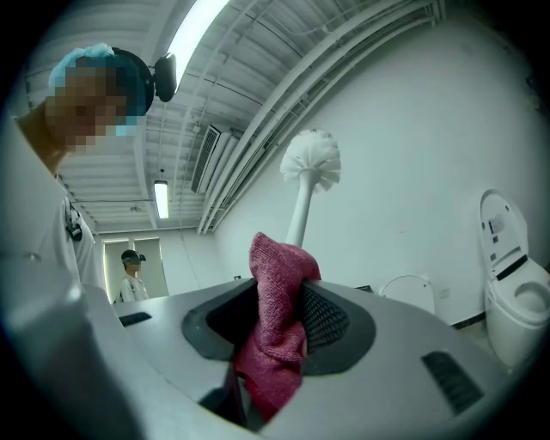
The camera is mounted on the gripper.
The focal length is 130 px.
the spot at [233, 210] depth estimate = 265 cm
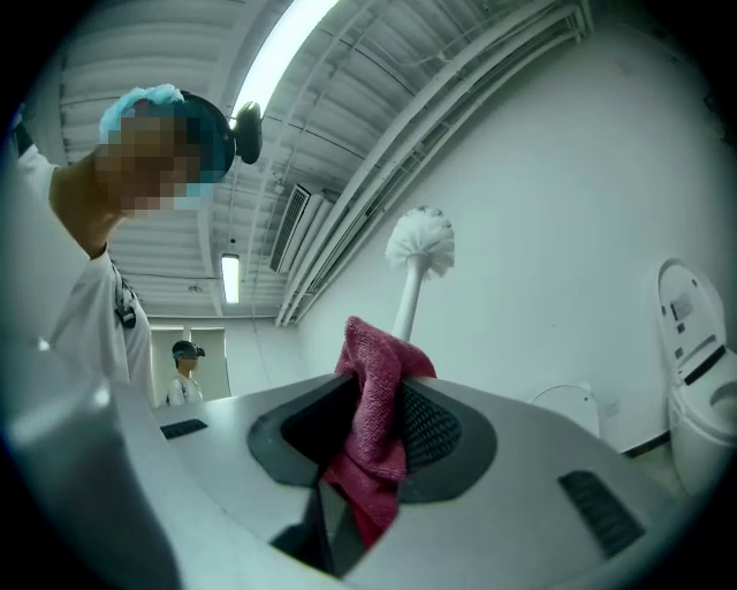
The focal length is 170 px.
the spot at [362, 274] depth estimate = 203 cm
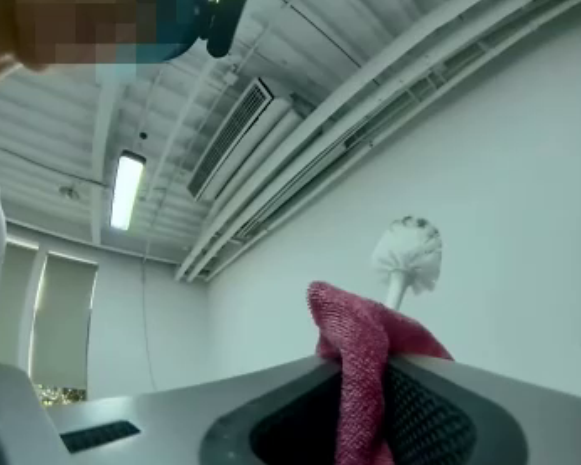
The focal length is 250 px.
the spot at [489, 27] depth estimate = 88 cm
